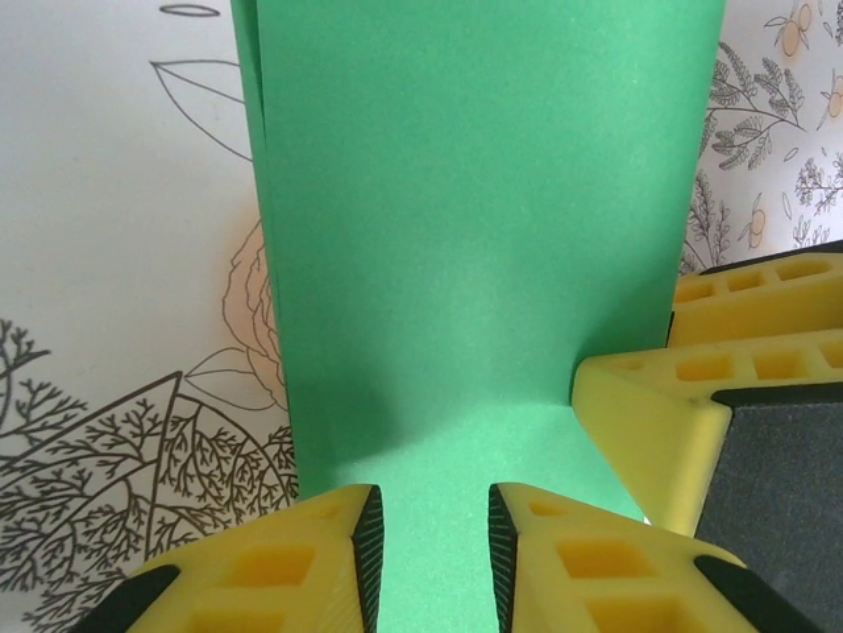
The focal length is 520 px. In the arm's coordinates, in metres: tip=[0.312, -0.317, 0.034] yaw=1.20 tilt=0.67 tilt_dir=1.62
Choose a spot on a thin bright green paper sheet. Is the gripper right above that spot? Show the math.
Thin bright green paper sheet: at (476, 165)
Where the gripper would land: (391, 472)
Gap right in the image ≈ 0.014 m
Gap up in the image ≈ 0.060 m
Image right, in the arm's axes = (cos(yaw), sin(yaw)) = (cos(1.20), sin(1.20)) = (0.362, 0.932)
Image up, in the arm's axes = (-sin(yaw), cos(yaw)) = (-0.932, 0.362)
Move = gap right × image right + gap up × image up = 0.014 × (0.362, 0.932) + 0.060 × (-0.932, 0.362) = (-0.051, 0.035) m
New position = tip + move = (0.312, -0.317) + (-0.051, 0.035) = (0.261, -0.282) m
Distance to move = √((-0.051)² + 0.035²) = 0.062 m
Lined up (within 0.02 m)? 0.062 ≥ 0.02, so no
